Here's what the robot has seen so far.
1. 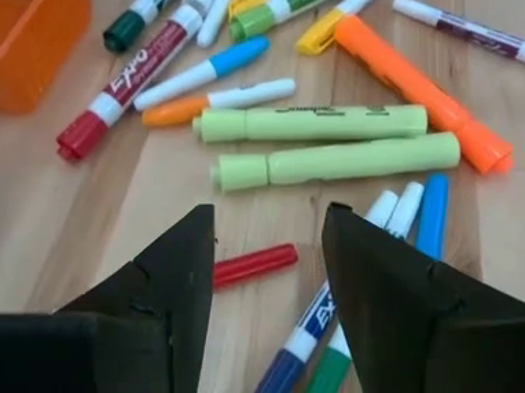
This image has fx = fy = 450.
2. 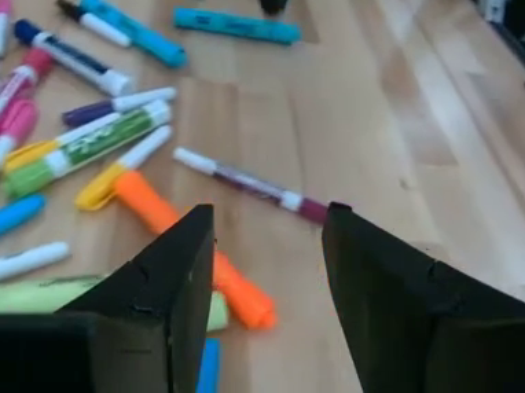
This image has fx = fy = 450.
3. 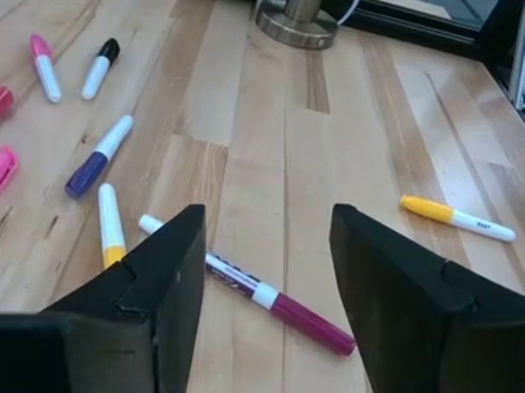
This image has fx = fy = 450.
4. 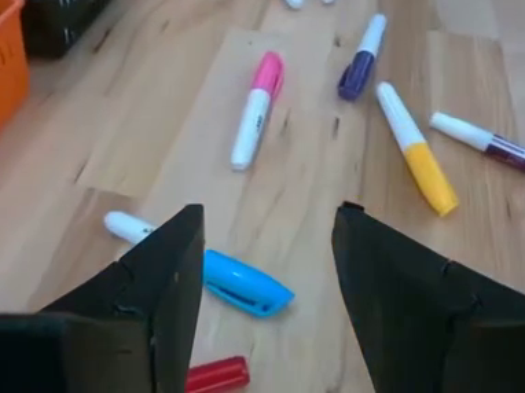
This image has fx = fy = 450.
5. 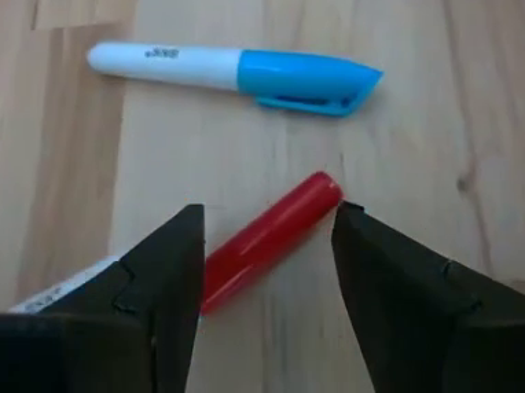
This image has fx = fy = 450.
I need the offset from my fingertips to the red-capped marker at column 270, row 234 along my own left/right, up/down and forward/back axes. 0.0 cm to the left, 0.4 cm down and 0.3 cm forward
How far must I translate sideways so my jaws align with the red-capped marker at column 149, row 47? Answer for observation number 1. 5.9 cm to the left
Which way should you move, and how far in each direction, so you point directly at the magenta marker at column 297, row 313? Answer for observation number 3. 2.5 cm to the right and 10.6 cm down
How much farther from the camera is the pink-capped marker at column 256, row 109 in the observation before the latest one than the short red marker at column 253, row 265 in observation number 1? 3.5 cm
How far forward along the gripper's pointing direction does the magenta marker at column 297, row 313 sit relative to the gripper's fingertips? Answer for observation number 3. 9.5 cm
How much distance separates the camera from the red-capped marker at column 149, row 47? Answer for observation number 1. 26.4 cm
